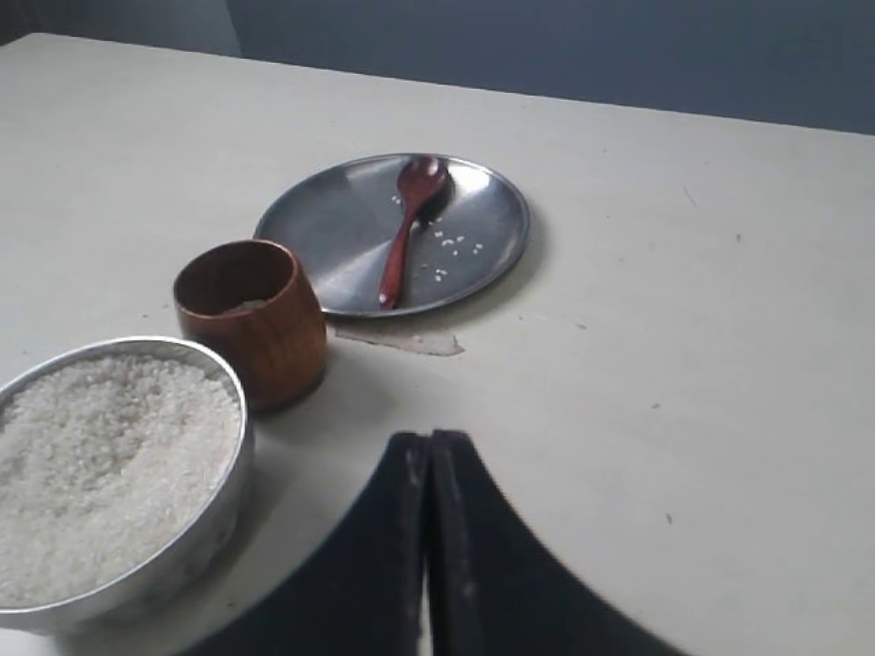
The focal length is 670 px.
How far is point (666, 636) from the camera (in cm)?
27.1
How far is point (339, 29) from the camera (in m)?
0.979
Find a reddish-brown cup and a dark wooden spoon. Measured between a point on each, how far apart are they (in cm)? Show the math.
Reddish-brown cup: at (248, 276), depth ~ 38.5 cm
Dark wooden spoon: at (424, 176), depth ~ 52.8 cm
Gap in the image plane ~ 12.9 cm
Depth gap = 52.8 - 38.5 = 14.3 cm
Straight-line distance = sqrt(gap in the image plane**2 + depth gap**2) = sqrt(12.9**2 + 14.3**2) = 19.3 cm
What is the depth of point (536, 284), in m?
0.440
